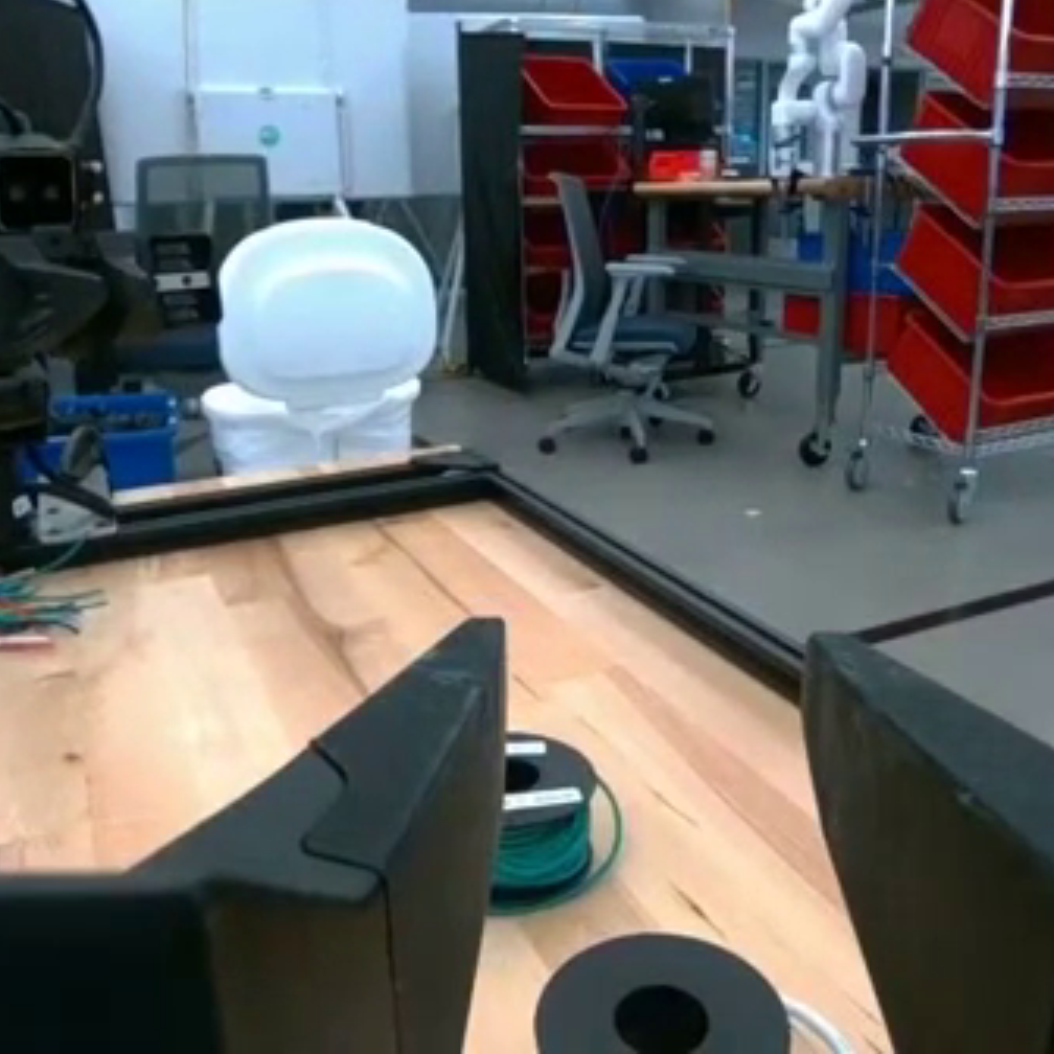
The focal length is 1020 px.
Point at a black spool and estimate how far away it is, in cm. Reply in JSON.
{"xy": [657, 992], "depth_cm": 28.4}
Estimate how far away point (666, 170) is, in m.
4.152
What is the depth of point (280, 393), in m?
1.962
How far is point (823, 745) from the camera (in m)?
0.097
